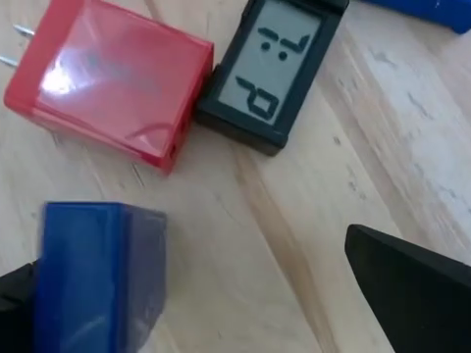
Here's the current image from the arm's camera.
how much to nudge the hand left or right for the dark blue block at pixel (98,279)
Left: 0.029m.
